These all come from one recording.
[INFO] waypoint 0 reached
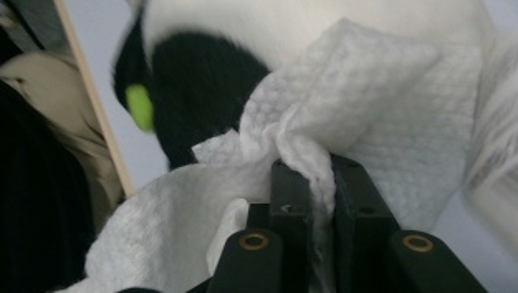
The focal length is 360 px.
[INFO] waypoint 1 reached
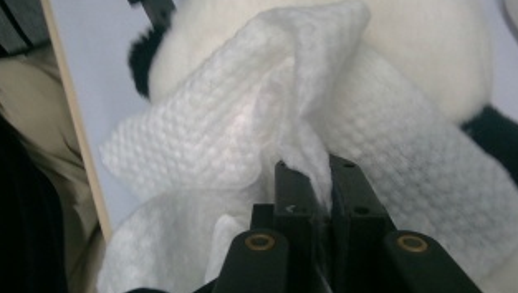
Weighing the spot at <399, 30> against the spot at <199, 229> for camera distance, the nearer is the spot at <199, 229>.
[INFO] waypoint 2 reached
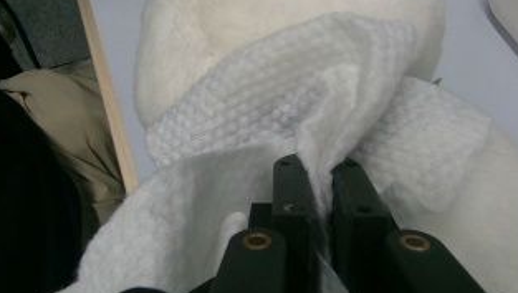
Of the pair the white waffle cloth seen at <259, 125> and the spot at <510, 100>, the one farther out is the spot at <510, 100>.
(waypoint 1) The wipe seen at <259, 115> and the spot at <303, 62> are 2.6 centimeters apart.
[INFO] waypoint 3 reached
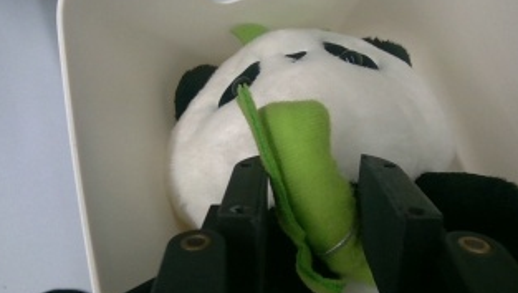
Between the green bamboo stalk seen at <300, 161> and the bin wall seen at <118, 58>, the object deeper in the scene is the bin wall.
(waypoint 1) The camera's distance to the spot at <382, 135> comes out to 12.8 centimeters.
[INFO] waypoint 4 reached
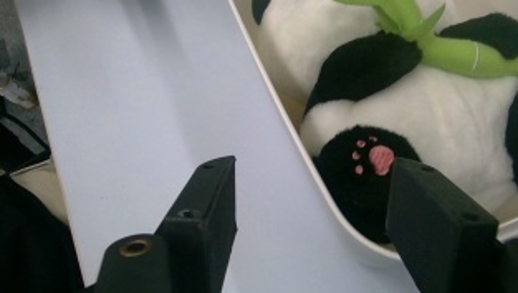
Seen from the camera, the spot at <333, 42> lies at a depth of 21.8 centimeters.
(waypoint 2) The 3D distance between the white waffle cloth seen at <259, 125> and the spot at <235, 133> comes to 0.8 centimeters.
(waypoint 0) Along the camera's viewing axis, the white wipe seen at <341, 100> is 10.0 centimeters out.
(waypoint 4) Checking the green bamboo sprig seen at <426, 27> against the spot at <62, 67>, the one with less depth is the green bamboo sprig seen at <426, 27>.
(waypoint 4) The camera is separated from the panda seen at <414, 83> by 19.3 centimeters.
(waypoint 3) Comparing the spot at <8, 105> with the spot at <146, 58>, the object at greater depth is the spot at <8, 105>.
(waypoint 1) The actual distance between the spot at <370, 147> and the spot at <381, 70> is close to 3.0 centimeters.
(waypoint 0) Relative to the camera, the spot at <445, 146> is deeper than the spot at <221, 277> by 5.6 centimeters.
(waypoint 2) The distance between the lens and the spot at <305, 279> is 7.7 centimeters.
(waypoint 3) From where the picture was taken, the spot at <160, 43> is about 18.5 centimeters away.
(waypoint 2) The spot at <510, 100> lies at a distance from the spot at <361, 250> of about 23.1 centimeters.
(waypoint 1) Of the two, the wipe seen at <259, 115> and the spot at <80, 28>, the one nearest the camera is the wipe seen at <259, 115>.
